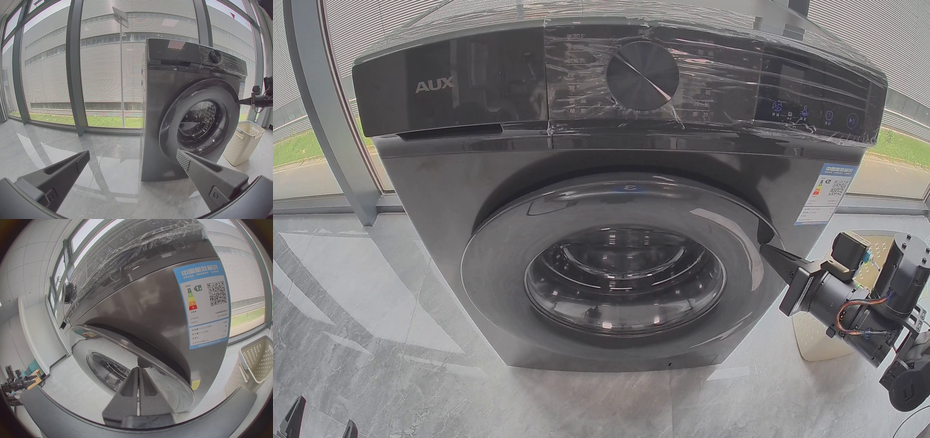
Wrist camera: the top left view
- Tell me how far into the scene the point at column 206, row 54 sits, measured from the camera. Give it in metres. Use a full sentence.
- In camera coordinates, the point at column 206, row 54 has a depth of 0.289 metres.
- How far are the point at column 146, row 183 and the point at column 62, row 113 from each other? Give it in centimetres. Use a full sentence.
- The distance separating the point at column 146, row 183 and the point at column 62, row 113 is roughly 134.0 centimetres.
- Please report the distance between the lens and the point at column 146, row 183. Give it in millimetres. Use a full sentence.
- The point at column 146, row 183 appears at a camera distance of 559 millimetres.
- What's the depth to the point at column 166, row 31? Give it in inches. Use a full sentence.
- In camera coordinates, the point at column 166, row 31 has a depth of 31.0 inches.
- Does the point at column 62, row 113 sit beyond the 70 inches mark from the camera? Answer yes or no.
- no
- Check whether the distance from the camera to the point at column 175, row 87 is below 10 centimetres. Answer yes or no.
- no
